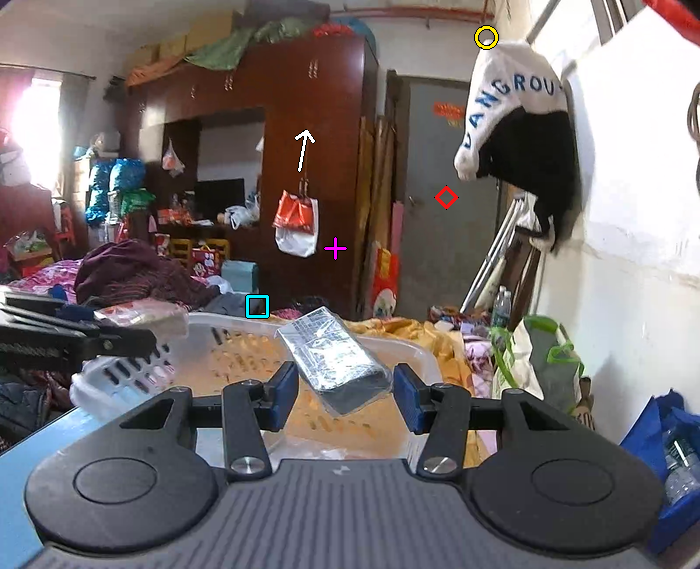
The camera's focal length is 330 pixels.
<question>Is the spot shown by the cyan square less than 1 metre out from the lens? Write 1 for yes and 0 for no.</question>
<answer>0</answer>
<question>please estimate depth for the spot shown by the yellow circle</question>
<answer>2.03 metres</answer>
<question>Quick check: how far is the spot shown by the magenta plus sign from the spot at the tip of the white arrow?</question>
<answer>0.91 metres</answer>
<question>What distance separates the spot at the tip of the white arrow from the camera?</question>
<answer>2.20 metres</answer>
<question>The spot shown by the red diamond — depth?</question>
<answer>2.38 metres</answer>
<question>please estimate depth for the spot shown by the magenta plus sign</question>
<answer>2.37 metres</answer>
